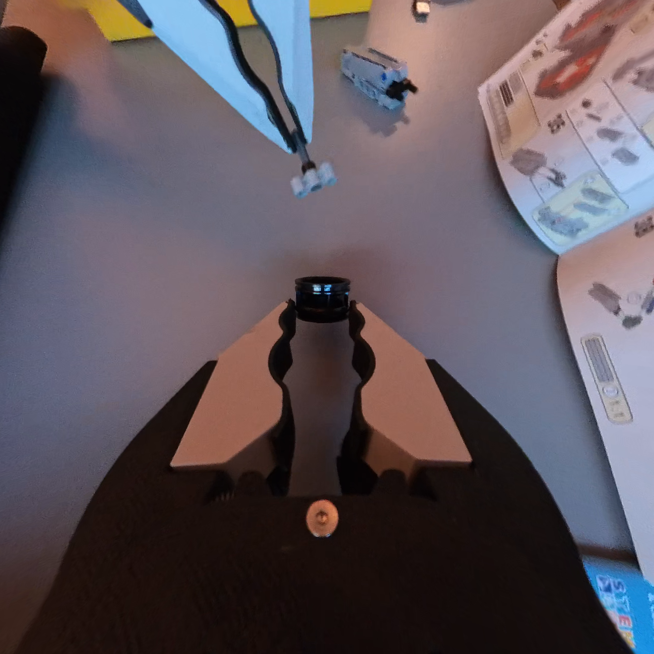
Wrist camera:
The small black wheel seen at 323,299 further away than the point at 90,174? Return a boolean.
false

Which is the far one, the point at 564,480 or the point at 253,432? Use a full sentence.
Of the point at 564,480 and the point at 253,432, the more distant from the viewpoint is the point at 564,480.

Say which is more distant from the camera: the point at 441,126 or the point at 625,364. Use a full sentence.
Of the point at 441,126 and the point at 625,364, the more distant from the viewpoint is the point at 441,126.

What depth would a depth sensor at the camera report for the point at 421,105? Use a full sentence.
The point at 421,105 lies at roughly 243mm from the camera.

